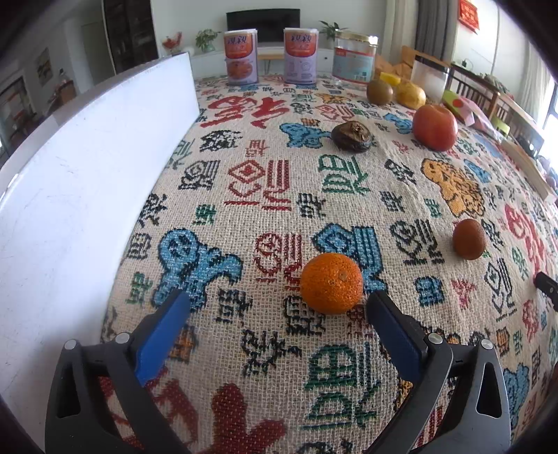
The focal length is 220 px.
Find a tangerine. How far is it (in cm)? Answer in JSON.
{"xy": [330, 279], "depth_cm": 9.6}
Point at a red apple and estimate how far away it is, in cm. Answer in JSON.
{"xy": [435, 125], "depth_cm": 18.4}
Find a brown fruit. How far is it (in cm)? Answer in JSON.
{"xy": [378, 90], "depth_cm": 26.7}
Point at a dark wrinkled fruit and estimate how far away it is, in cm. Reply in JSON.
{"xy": [351, 136], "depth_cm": 18.0}
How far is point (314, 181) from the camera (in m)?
0.17
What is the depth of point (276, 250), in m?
0.13
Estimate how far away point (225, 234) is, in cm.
13.9
